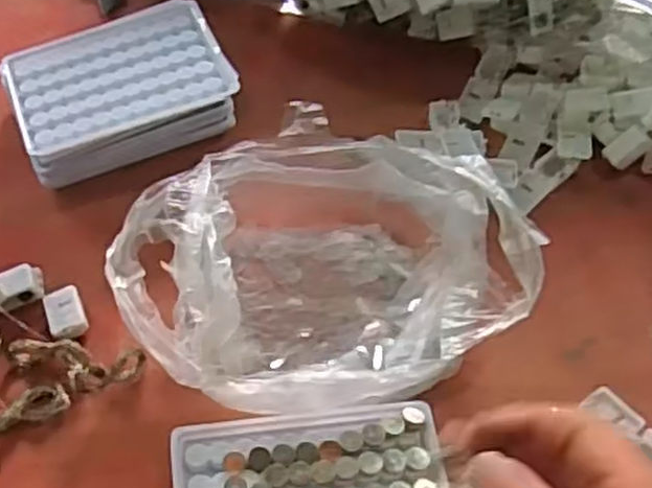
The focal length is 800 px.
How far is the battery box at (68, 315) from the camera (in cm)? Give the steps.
Edges: (58, 289), (74, 339)
True size: about 2.9 cm
Size in the image = sqrt((74 - 58)^2 + (339 - 289)^2) = 52 px
Distance from the camera = focal length * true size / size in the image = 800 * 2.9 / 52 = 44.6 cm
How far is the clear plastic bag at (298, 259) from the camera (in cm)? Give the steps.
Edges: (106, 273), (545, 273)
True size: about 23.7 cm
Size in the image = 545 - 106 = 439 px
Distance from the camera = focal length * true size / size in the image = 800 * 23.7 / 439 = 43.2 cm
